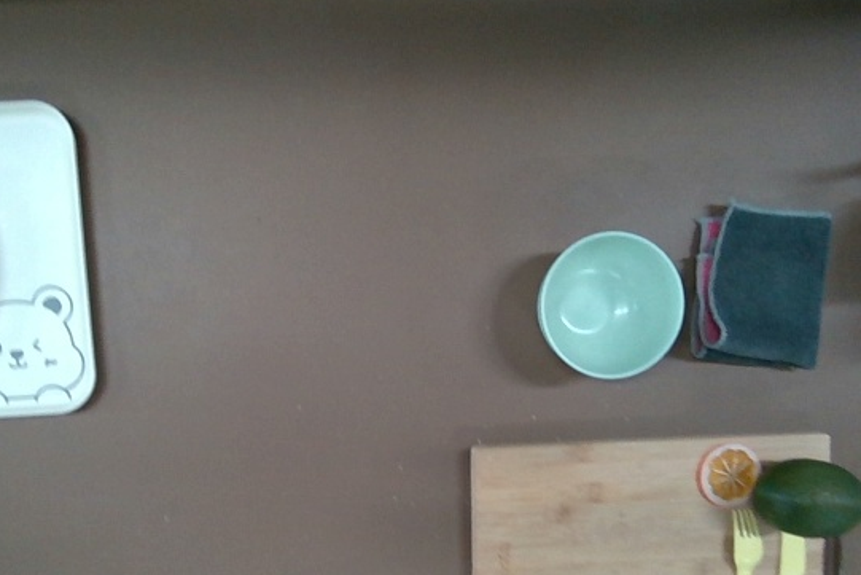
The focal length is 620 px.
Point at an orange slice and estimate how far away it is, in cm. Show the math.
Location: (731, 467)
Edge pixels: (716, 503), (739, 444)
Apparent span = √((739 - 716)² + (503 - 444)²) = 63 px
True span ≈ 5.7 cm
Distance from the camera = focal length · true span / apparent span = 620 · 5.7 / 63 = 56.1 cm
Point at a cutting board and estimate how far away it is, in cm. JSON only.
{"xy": [603, 529], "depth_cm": 55.5}
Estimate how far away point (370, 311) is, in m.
0.550
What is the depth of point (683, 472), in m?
0.553
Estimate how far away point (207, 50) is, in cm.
53.1
